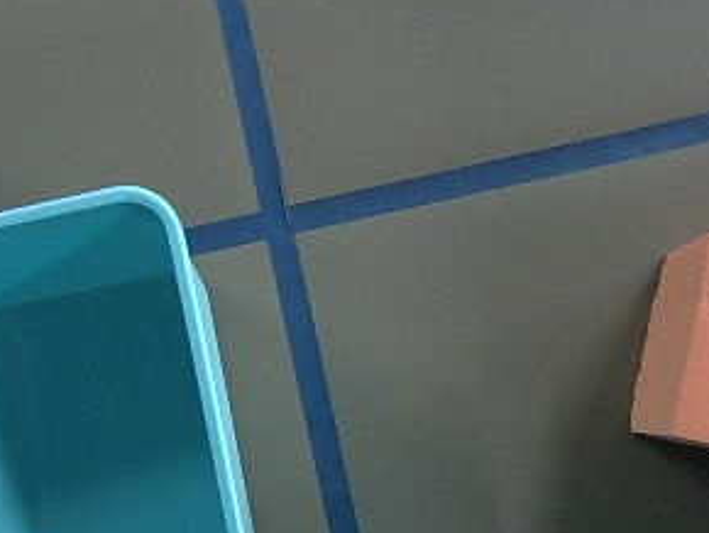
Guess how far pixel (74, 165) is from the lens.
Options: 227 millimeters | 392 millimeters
392 millimeters
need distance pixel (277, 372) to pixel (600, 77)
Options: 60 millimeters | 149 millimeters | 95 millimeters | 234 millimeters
149 millimeters
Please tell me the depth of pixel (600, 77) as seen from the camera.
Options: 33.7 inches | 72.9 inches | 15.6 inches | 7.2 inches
15.6 inches
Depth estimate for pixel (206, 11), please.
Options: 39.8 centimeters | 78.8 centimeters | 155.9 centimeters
39.8 centimeters
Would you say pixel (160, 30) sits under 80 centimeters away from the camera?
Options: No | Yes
Yes
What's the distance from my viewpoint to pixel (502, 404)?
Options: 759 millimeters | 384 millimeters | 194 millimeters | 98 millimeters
384 millimeters
